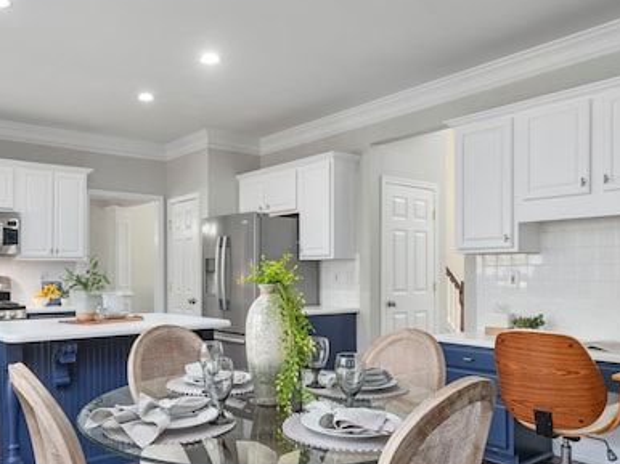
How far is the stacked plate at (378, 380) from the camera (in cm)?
211.1
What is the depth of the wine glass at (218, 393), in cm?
177.9
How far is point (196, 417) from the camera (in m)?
1.65
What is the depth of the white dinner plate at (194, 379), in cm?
220.7
